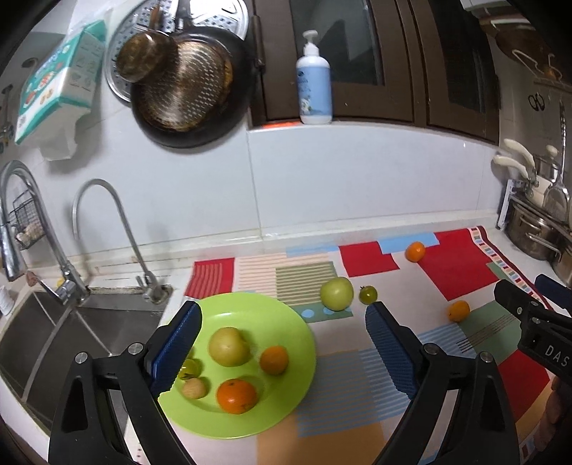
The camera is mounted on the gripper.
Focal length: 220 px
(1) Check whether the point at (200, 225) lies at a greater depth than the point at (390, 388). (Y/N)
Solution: Y
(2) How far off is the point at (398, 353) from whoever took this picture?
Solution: 71 mm
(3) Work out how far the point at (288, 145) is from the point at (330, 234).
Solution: 191 mm
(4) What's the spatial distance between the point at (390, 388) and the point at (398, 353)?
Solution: 188 mm
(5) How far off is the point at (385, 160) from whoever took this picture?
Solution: 374 mm
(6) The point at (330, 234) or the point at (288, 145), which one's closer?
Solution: The point at (288, 145)
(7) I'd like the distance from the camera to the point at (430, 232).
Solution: 434 mm
